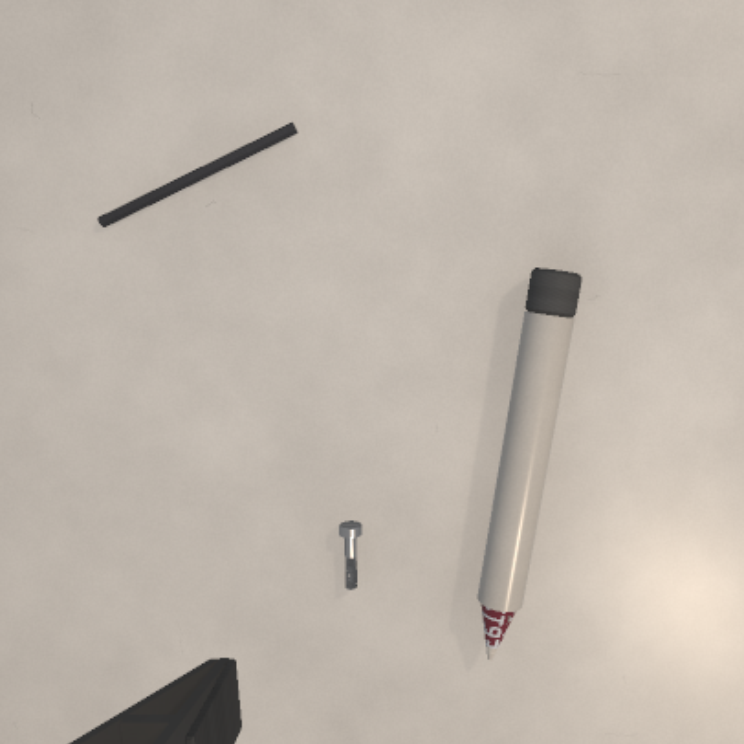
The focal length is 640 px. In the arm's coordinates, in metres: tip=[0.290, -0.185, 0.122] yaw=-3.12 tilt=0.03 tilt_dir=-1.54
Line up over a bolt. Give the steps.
Bolt: at (350, 550)
Where the gripper would land: (479, 502)
Gap right in the image ≈ -0.042 m
Gap up in the image ≈ -0.014 m
Image right, in the arm's axes = (cos(yaw), sin(yaw)) = (cos(-3.12), sin(-3.12)) = (-1.000, -0.022)
Image up, in the arm's axes = (-sin(yaw), cos(yaw)) = (0.022, -1.000)
Move = gap right * image right + gap up * image up = -0.042 * (-1.000, -0.022) + (-0.014) * (0.022, -1.000) = (0.042, 0.015) m
Target = tip + move = (0.290, -0.185) + (0.042, 0.015) = (0.332, -0.170) m
Distance to move = sqrt(0.042^2 + 0.015^2) = 0.045 m
Lined up already (within 0.02 m)? 0.045 >= 0.02, so no
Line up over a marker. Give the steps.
Marker: at (526, 448)
Where the gripper would land: (479, 502)
Gap right in the image ≈ 0.013 m
Gap up in the image ≈ 0.023 m
Image right, in the arm's axes = (cos(yaw), sin(yaw)) = (cos(-3.12), sin(-3.12)) = (-1.000, -0.022)
Image up, in the arm's axes = (-sin(yaw), cos(yaw)) = (0.022, -1.000)
Move = gap right * image right + gap up * image up = 0.013 * (-1.000, -0.022) + 0.023 * (0.022, -1.000) = (-0.012, -0.023) m
Target = tip + move = (0.290, -0.185) + (-0.012, -0.023) = (0.278, -0.208) m
Distance to move = sqrt((-0.012)^2 + (-0.023)^2) = 0.026 m
Lined up already (within 0.02 m)? 0.026 >= 0.02, so no
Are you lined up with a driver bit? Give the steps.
Driver bit: at (198, 175)
Where the gripper would land: (479, 502)
Gap right in the image ≈ -0.083 m
Gap up in the image ≈ 0.103 m
Image right, in the arm's axes = (cos(yaw), sin(yaw)) = (cos(-3.12), sin(-3.12)) = (-1.000, -0.022)
Image up, in the arm's axes = (-sin(yaw), cos(yaw)) = (0.022, -1.000)
Move = gap right * image right + gap up * image up = -0.083 * (-1.000, -0.022) + 0.103 * (0.022, -1.000) = (0.085, -0.101) m
Target = tip + move = (0.290, -0.185) + (0.085, -0.101) = (0.375, -0.286) m
Distance to move = sqrt(0.085^2 + (-0.101)^2) = 0.132 m
Lined up (within 0.02 m)? 0.132 >= 0.02, so no
